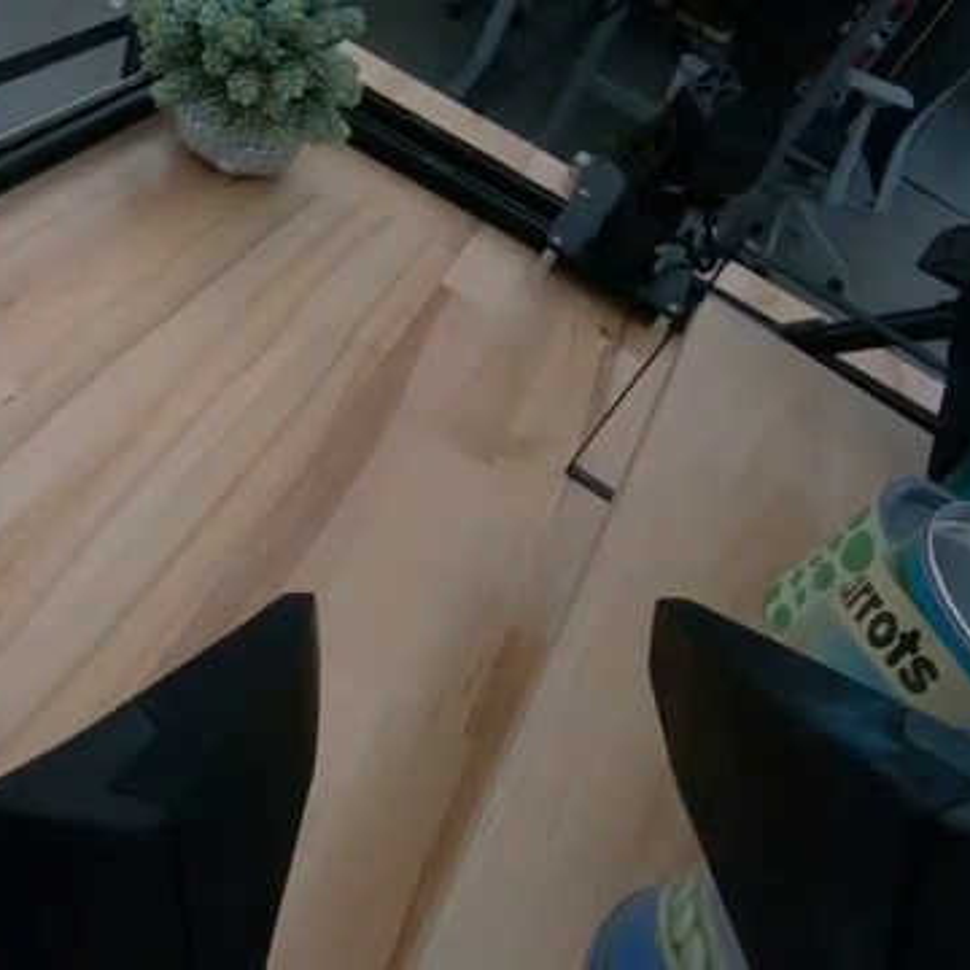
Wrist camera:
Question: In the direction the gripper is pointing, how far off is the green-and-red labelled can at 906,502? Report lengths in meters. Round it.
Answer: 0.17

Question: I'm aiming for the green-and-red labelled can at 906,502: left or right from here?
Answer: right

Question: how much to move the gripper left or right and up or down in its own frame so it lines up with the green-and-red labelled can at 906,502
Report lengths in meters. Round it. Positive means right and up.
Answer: 0.15, -0.04

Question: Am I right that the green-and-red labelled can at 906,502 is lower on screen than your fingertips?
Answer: no

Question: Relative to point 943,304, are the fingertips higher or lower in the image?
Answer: lower

